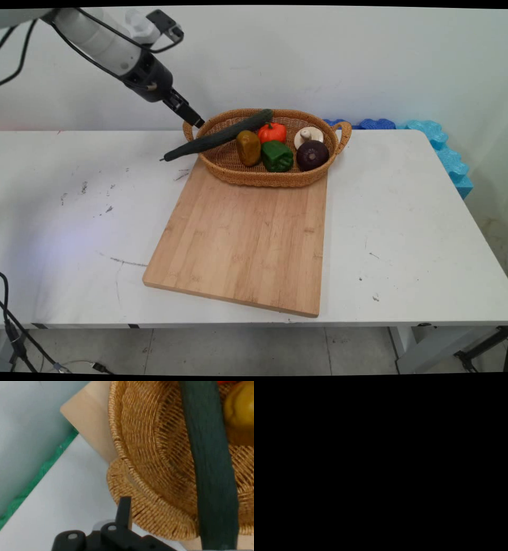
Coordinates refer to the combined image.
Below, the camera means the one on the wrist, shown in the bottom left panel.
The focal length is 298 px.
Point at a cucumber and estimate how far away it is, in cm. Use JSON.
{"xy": [209, 459], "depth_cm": 27.1}
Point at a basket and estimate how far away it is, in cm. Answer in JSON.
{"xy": [152, 450], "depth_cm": 37.0}
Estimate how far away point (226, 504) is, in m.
0.255
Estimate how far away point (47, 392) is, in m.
0.549
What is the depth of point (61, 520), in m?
0.382
